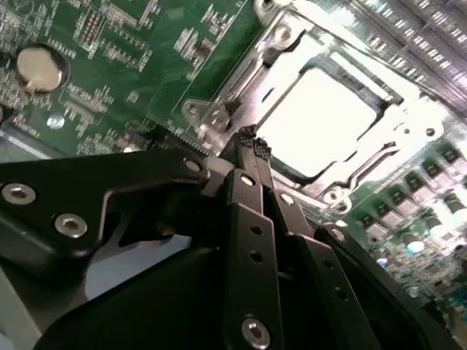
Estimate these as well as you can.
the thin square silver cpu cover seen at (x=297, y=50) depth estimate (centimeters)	14.5
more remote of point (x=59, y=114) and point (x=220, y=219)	point (x=59, y=114)
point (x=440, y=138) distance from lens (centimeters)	17.1
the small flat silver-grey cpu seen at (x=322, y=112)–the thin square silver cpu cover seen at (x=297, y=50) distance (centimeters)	3.0
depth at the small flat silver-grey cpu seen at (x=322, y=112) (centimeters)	15.9
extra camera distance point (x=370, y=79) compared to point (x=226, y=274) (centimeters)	8.1
